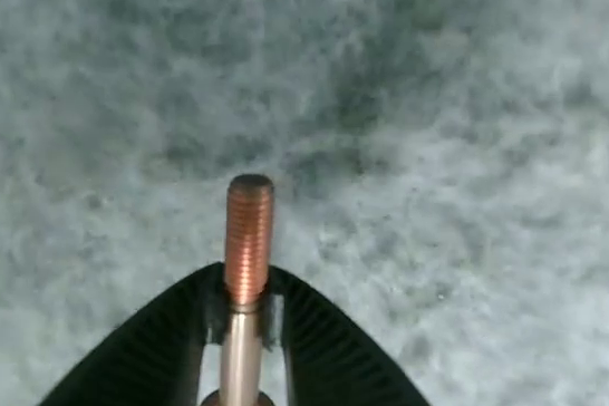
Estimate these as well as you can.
1. How long is the bare copper bolt at <251, 191> in reality? I need it in metres. No need to be exact. Reply in plain English.
That's around 0.03 m.
2. camera to the bare copper bolt at <251, 191> distance pls
I need it in metres. No need to be exact. Reply in plain English.
It's roughly 0.11 m from the lens.
